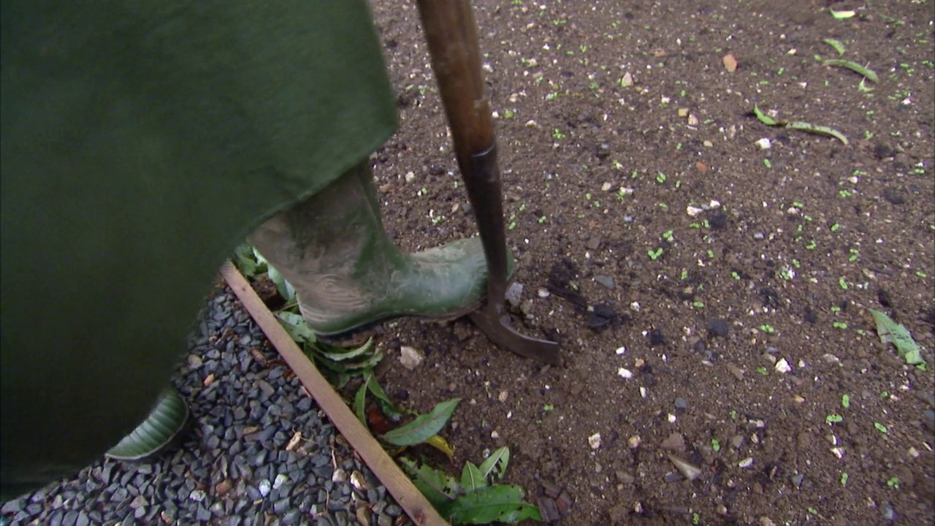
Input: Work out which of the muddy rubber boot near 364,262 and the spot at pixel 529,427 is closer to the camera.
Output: the muddy rubber boot near 364,262
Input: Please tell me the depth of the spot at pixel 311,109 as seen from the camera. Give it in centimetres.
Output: 69.7cm
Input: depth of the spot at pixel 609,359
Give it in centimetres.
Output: 110.9cm
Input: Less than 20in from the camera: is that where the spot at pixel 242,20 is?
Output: no
